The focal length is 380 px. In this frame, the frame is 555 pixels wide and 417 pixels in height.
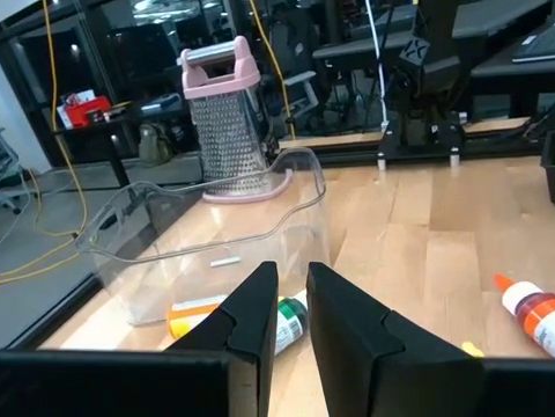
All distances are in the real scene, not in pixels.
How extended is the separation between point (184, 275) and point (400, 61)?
0.44m

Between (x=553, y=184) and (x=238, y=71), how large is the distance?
417 mm

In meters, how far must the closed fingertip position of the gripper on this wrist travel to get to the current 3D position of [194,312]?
0.26

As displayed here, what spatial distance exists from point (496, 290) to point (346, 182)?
30.3cm

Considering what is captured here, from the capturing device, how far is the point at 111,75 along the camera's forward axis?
3.76 meters

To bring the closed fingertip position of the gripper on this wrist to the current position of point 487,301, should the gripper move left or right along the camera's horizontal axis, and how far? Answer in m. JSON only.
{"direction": "right", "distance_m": 0.177}

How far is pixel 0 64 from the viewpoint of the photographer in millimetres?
3836

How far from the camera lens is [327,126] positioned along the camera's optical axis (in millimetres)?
3336

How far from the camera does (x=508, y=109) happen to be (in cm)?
80.9

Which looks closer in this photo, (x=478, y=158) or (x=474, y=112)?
(x=478, y=158)

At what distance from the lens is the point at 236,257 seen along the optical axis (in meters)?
0.35

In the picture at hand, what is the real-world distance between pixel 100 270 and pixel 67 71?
14.044 feet

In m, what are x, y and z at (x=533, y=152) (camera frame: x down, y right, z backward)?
(-0.079, 0.362, -0.550)

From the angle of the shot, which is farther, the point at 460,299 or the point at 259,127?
the point at 259,127

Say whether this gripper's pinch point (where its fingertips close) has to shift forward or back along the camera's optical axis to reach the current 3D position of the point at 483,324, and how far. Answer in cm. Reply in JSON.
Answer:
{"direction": "forward", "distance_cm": 20.1}

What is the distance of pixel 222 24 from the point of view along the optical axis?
341.5 cm

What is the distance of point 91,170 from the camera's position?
4121 mm

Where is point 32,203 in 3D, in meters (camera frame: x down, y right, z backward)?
(-0.053, -2.470, -3.605)

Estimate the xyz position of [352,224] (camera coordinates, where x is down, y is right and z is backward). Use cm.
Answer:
(2.0, 9.5, -49.2)

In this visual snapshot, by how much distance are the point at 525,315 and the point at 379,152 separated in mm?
384

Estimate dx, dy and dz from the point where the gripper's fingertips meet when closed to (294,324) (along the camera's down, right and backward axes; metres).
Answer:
(0.078, 0.010, -0.207)

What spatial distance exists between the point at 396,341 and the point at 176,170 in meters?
3.61

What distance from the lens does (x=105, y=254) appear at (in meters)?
0.34

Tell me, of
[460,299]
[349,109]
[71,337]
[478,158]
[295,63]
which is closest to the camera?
[460,299]

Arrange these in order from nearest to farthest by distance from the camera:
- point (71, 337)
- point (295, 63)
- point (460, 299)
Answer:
point (460, 299), point (71, 337), point (295, 63)

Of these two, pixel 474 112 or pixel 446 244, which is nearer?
pixel 446 244

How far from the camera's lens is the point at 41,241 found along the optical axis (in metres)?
2.74
